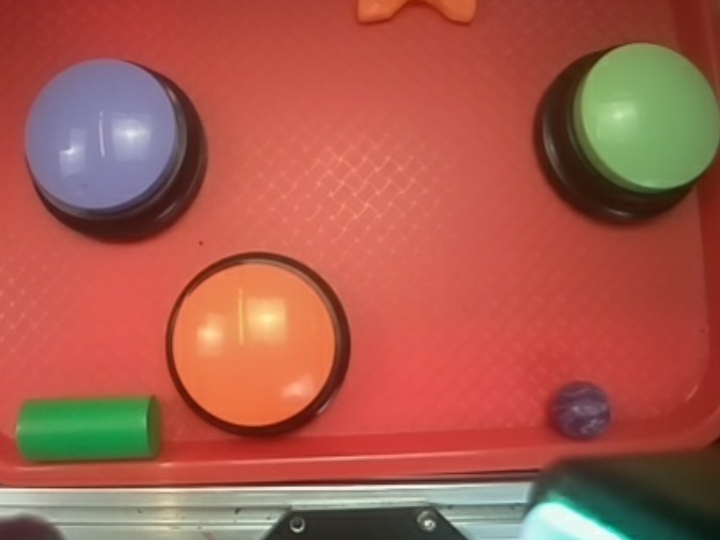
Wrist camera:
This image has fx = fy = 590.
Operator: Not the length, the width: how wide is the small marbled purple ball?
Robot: About 2.7 cm
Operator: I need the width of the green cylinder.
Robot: About 2.9 cm
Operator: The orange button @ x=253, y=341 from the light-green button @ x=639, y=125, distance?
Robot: About 20.3 cm
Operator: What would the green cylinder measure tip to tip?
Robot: About 6.5 cm
